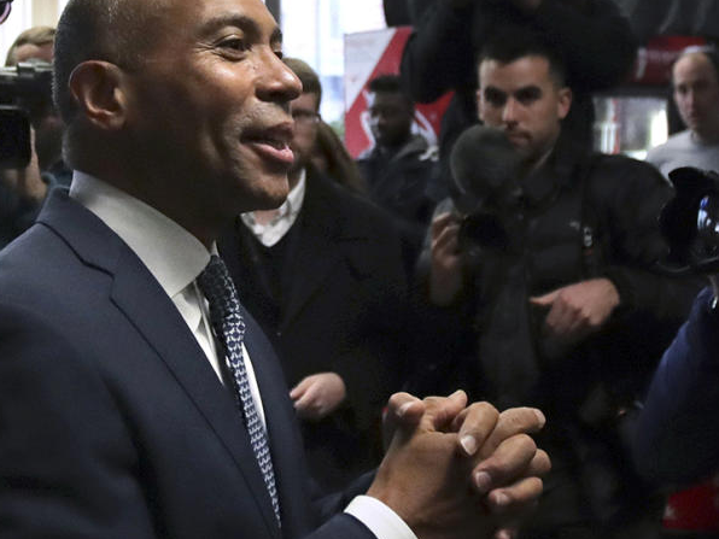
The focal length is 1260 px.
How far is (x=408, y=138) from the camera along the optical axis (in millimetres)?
3956

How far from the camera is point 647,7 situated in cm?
244

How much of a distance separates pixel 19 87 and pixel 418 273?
33.8 inches

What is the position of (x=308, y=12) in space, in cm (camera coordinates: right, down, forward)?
(-30, -153, 756)

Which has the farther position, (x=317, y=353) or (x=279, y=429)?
(x=317, y=353)

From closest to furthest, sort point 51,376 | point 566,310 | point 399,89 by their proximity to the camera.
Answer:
point 51,376
point 566,310
point 399,89

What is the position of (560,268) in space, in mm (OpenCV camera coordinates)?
(350, -2, 2195)

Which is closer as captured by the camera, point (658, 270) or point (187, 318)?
point (187, 318)

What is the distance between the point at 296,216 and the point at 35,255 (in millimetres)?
1418

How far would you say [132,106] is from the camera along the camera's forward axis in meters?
1.15

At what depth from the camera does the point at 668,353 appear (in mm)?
1593

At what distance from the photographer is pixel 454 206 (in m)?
2.24

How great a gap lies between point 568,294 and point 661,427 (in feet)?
1.85

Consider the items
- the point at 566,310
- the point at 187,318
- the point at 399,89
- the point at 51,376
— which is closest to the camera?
the point at 51,376

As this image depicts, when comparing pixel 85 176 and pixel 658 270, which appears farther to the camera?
pixel 658 270

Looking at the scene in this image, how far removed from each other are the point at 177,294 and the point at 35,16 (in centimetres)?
718

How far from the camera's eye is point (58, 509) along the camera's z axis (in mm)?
911

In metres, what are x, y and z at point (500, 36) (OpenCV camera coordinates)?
(0.26, -0.44, 2.38)

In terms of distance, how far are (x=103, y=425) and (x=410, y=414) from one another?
267mm

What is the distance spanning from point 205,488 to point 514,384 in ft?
4.02

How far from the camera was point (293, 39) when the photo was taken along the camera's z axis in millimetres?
7543

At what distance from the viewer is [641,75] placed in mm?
2542

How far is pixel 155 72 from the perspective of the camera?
1145 millimetres
